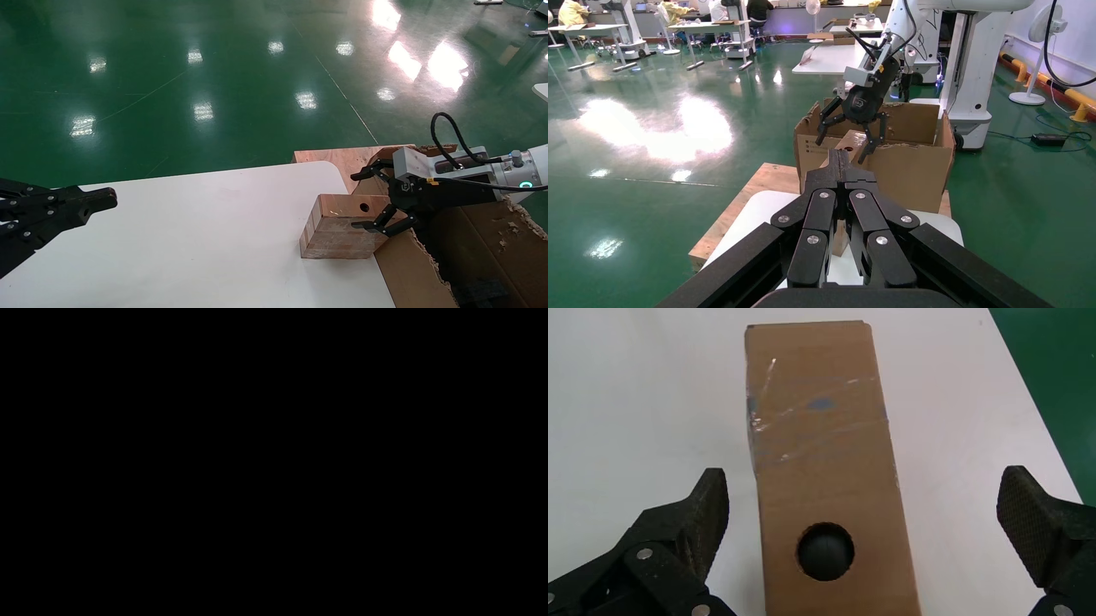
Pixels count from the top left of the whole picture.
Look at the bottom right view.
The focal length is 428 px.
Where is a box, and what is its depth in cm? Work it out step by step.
Position in the image: (827, 484)
Edge pixels: (758, 495), (897, 481)
Apparent size = √((897 - 758)² + (495 - 481)²) = 140 px
True size ≈ 4.8 cm
Depth = focal length · true size / apparent size = 428 · 4.8 / 140 = 14.7 cm
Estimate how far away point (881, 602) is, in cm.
13.6
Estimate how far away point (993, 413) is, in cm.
38.8
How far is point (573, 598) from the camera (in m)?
0.087
